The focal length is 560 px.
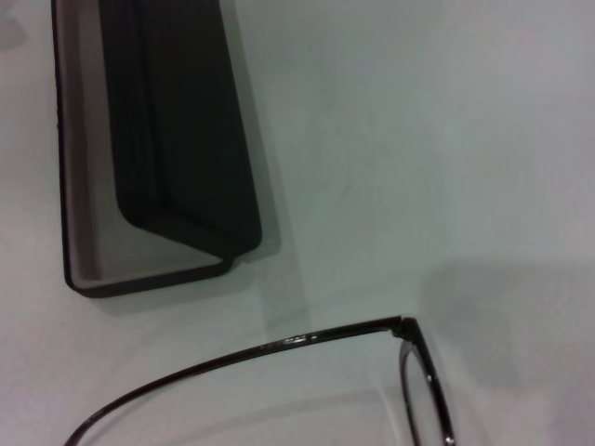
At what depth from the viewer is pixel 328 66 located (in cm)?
28.8

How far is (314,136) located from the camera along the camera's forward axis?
274mm

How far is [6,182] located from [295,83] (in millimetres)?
146

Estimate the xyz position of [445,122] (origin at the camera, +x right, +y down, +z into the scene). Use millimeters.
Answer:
(70, -50, 277)

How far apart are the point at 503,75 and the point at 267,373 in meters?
0.186

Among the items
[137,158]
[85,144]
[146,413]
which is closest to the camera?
[137,158]

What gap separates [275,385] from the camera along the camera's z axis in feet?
0.767

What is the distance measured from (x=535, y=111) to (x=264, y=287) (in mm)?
158

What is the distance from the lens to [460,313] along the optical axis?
0.244 meters

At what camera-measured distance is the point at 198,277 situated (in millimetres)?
246

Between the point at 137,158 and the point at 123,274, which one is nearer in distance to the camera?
the point at 137,158

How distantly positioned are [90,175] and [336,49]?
137 mm

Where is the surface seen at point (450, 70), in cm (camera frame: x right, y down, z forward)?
(7.4, -7.8, 28.7)

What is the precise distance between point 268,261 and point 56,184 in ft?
0.353

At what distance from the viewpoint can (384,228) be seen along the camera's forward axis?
25.8 cm

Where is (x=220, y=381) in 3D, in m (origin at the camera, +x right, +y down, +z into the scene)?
(-0.034, 0.065, 0.234)

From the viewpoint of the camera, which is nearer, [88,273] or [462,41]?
[88,273]

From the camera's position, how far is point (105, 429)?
0.227 metres

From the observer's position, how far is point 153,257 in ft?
0.817

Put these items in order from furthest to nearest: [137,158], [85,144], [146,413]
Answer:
[85,144], [146,413], [137,158]

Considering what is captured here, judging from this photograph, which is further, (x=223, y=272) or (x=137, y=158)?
(x=223, y=272)

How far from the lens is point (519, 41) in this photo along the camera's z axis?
0.958 ft

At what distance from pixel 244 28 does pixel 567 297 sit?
20.4 cm
